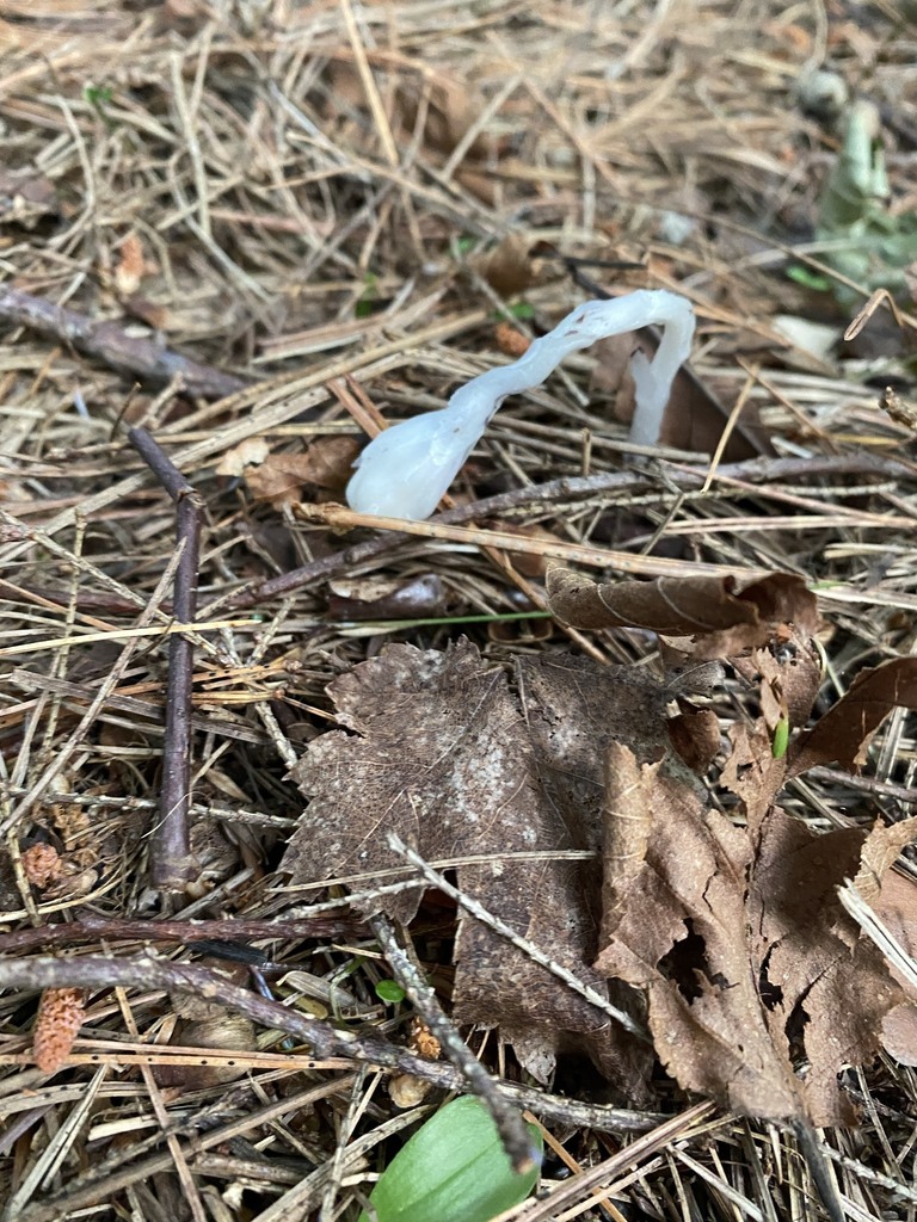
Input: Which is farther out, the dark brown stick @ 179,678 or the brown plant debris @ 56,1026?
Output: the dark brown stick
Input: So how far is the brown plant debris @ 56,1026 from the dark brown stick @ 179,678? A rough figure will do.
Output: 6 cm
